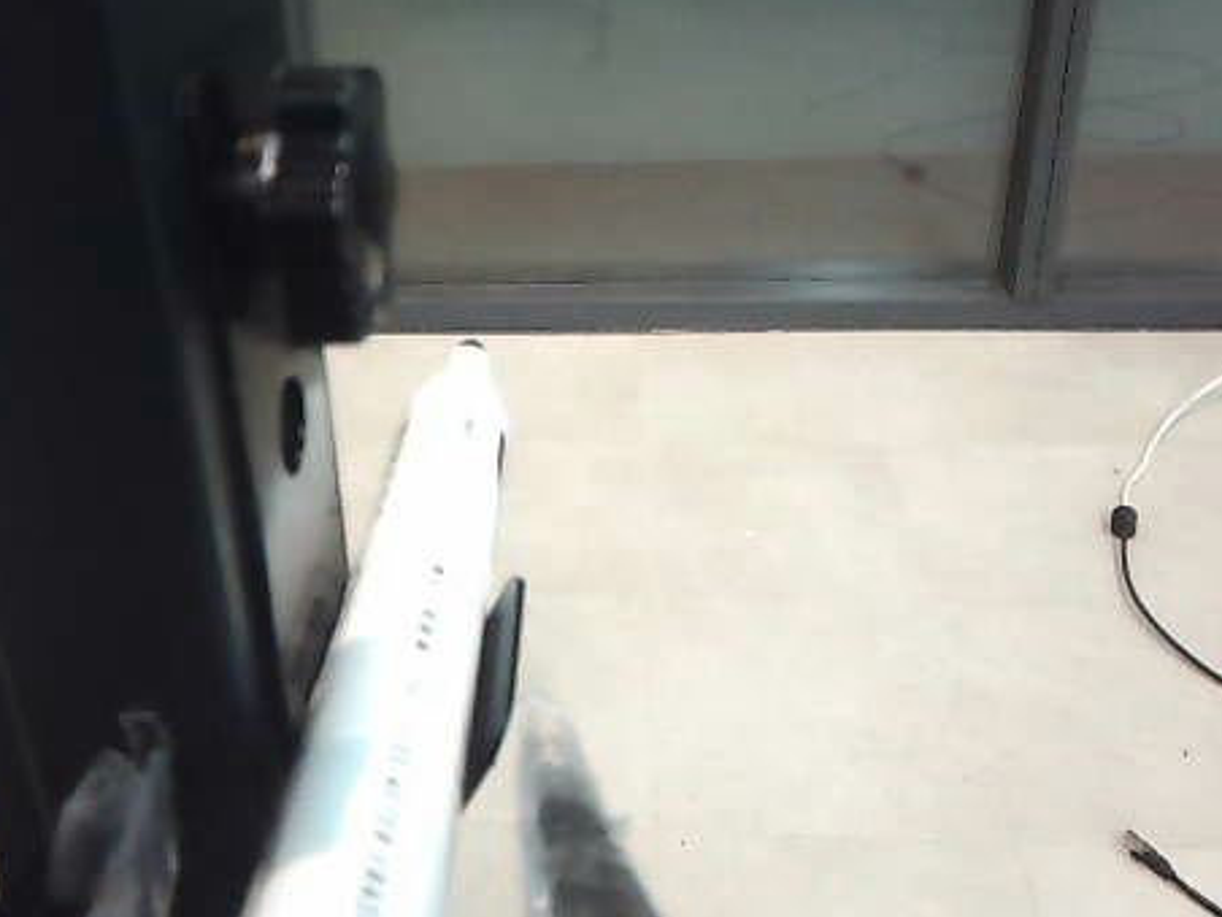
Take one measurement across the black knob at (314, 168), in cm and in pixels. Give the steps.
True size ≈ 2.2 cm
Opposite edges: (314, 68), (314, 342)
Apparent size = 342 - 68 = 274 px
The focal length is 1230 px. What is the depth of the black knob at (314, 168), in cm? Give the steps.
Distance = focal length · true size / apparent size = 1230 · 2.2 / 274 = 9.9 cm
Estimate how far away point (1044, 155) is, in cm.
170.9
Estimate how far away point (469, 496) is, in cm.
14.2
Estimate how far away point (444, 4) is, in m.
1.667
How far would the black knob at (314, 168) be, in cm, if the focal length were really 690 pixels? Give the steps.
Distance = focal length · true size / apparent size = 690 · 2.2 / 274 = 5.5 cm
